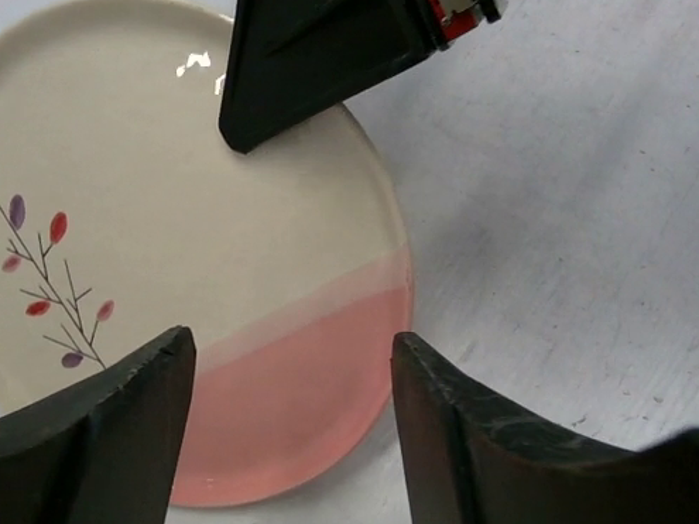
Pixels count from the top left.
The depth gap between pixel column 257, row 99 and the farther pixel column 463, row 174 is 4.5 inches.
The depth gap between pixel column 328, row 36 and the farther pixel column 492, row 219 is 4.8 inches.
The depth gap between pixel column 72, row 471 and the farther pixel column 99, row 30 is 4.8 inches.
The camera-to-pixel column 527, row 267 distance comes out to 10.6 inches.
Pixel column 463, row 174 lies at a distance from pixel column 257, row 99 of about 5.7 inches.
